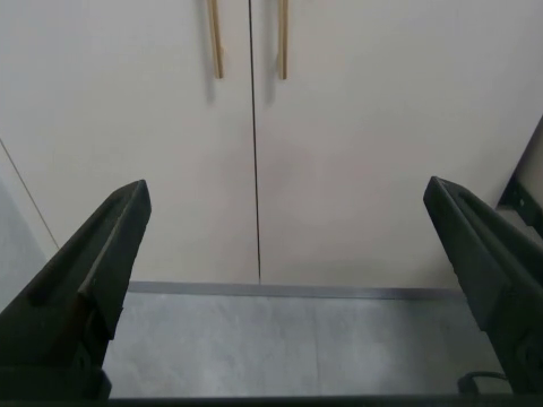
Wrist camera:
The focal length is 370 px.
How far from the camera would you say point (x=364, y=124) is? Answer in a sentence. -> I'd say 46.4 cm.
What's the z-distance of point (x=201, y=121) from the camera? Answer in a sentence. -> The camera is 46.6 cm from point (x=201, y=121).
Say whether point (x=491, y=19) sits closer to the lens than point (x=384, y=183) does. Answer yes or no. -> yes
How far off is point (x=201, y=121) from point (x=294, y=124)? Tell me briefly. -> Roughly 11.6 cm in a straight line.
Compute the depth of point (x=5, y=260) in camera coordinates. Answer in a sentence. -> The camera is 54.5 cm from point (x=5, y=260).
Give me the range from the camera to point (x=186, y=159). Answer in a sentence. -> I'd say 50.4 cm.
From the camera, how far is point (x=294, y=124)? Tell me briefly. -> About 46.6 cm from the camera.
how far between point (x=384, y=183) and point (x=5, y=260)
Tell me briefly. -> 56.9 cm or so.
